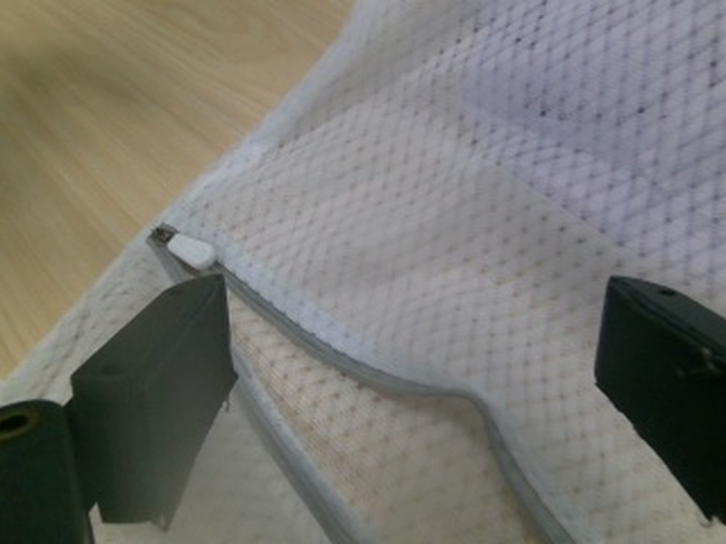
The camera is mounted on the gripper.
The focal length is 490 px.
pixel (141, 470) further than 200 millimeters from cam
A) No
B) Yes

A

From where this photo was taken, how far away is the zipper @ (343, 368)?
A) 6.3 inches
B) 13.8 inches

A

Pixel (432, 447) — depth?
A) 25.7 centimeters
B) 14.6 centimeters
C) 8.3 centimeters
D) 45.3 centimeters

B

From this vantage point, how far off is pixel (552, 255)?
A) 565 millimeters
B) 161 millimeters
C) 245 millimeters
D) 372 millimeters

B

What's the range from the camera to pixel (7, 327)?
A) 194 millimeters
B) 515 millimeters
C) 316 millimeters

A

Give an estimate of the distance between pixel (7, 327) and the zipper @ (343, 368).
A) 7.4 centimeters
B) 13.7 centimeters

B

